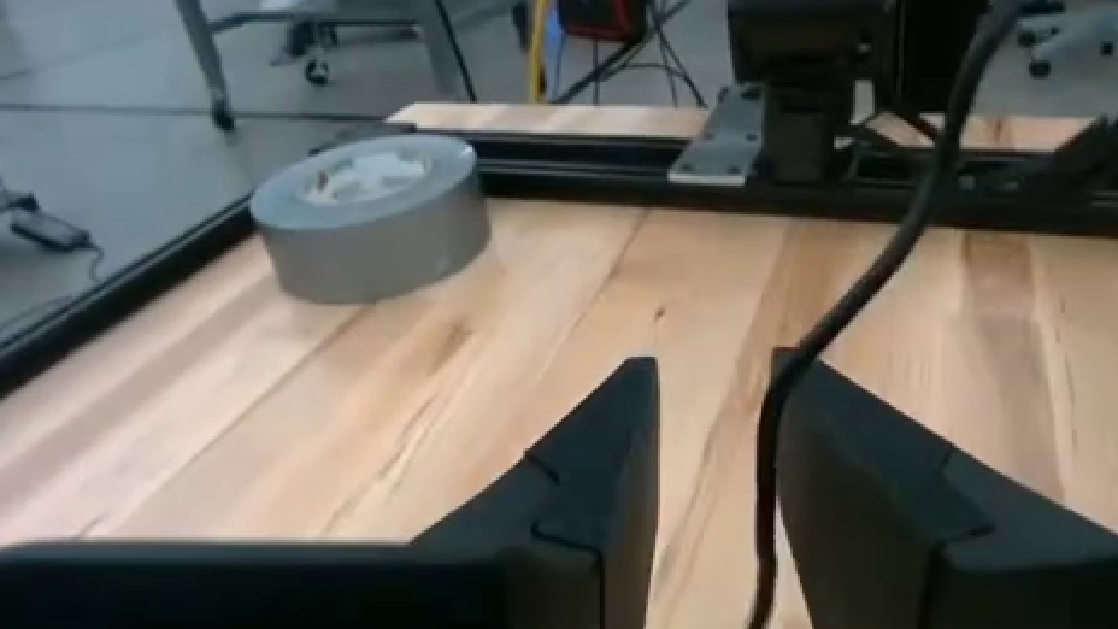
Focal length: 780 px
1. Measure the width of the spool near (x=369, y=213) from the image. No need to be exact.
13 cm.
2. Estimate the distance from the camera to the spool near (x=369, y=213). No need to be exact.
44 cm.
